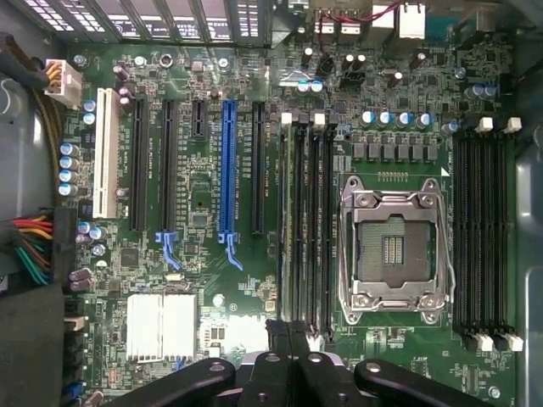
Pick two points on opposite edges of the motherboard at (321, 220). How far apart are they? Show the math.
True size ≈ 31.2 cm
Endpoints: (81, 220), (513, 220)
Size in pixels = 513 - 81 = 432 px
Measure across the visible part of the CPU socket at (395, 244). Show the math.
True size ≈ 8.5 cm
Endpoints: (395, 191), (396, 311)
Size in pixels = √((396 - 395)² + (311 - 191)²) = 120 px
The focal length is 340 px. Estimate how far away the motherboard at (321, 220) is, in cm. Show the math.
Depth = focal length · true size / size in pixels = 340 · 31.2 / 432 = 24.6 cm
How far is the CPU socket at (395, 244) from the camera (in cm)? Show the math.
Depth = focal length · true size / size in pixels = 340 · 8.5 / 120 = 24.1 cm
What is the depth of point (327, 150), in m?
0.24
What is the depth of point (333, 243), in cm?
23.8
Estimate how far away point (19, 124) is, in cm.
20.4
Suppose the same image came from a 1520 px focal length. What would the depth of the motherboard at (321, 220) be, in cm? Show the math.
Depth = focal length · true size / size in pixels = 1520 · 31.2 / 432 = 109.8 cm
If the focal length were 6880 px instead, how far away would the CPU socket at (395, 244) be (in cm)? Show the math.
Depth = focal length · true size / size in pixels = 6880 · 8.5 / 120 = 487.3 cm
